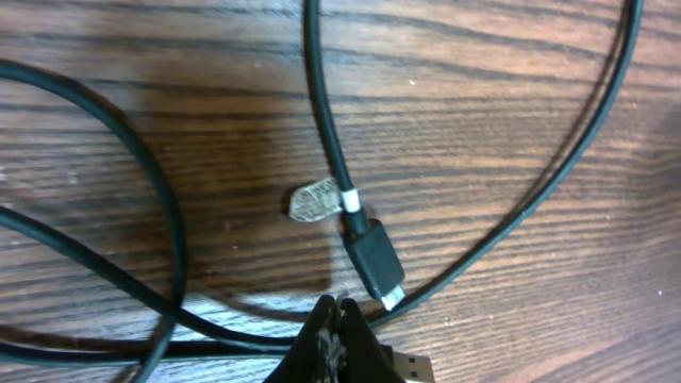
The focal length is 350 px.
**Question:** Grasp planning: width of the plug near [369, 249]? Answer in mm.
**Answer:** 12 millimeters

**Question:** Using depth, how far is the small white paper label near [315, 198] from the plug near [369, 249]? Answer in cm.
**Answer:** 2.2 centimeters

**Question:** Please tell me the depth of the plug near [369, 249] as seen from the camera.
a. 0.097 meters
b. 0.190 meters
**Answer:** a. 0.097 meters

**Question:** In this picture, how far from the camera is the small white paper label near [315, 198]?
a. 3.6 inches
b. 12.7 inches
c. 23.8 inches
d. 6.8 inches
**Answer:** a. 3.6 inches

